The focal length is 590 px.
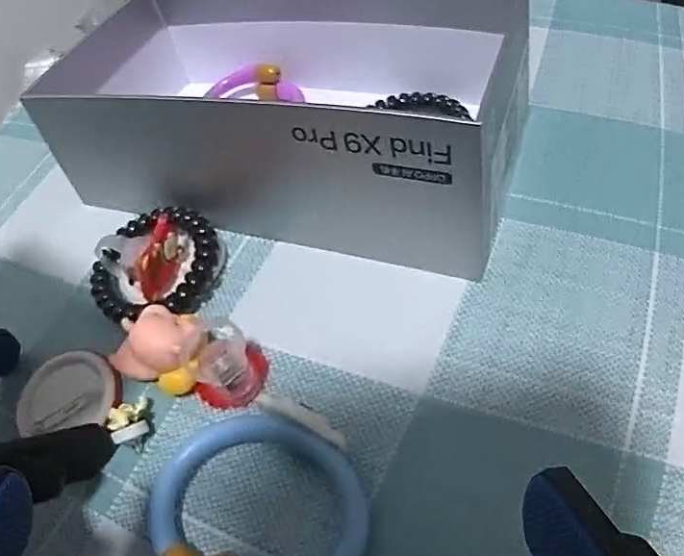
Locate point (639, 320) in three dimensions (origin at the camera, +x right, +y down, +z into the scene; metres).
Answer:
(0.091, 0.012, 0.164)

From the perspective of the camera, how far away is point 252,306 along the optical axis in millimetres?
193

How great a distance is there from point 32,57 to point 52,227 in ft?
3.18

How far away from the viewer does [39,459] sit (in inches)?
5.37

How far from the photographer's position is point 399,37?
22.8cm

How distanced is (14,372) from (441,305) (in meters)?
0.15

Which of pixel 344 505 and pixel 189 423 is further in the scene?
pixel 189 423

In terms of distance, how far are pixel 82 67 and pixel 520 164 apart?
184 mm

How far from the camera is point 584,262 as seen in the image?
0.18 metres

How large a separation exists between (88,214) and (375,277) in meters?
0.13

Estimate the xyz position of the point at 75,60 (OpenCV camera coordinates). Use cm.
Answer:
(-11.1, -9.4, 22.1)

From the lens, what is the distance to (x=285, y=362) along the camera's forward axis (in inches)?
6.97

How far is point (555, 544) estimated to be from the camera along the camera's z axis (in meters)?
0.09

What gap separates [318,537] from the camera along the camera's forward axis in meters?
0.14

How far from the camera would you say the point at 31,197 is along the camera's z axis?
25.6 centimetres

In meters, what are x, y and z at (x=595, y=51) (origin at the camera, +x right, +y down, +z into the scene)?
(0.125, -0.110, 0.255)

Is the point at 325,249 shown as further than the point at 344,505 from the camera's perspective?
Yes

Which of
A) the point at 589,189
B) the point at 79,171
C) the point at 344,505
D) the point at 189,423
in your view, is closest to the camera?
the point at 344,505

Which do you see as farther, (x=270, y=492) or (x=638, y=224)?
(x=638, y=224)

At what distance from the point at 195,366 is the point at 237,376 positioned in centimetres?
1.3

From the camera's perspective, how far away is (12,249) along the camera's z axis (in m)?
0.23

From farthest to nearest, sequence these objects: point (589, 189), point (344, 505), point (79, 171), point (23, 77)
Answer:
point (23, 77) > point (79, 171) > point (589, 189) > point (344, 505)

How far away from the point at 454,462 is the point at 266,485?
51 millimetres
